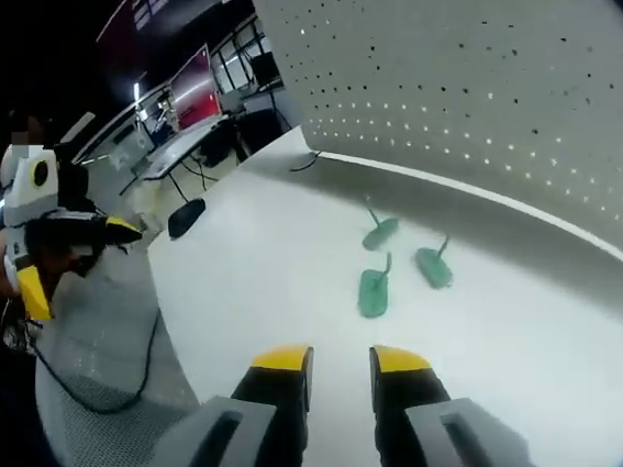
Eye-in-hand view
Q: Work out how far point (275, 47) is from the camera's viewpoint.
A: 28.5 centimetres
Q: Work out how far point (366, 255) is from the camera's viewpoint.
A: 22.9 centimetres
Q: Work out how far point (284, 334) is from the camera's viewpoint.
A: 19.8 centimetres
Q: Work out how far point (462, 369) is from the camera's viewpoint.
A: 12.1 centimetres
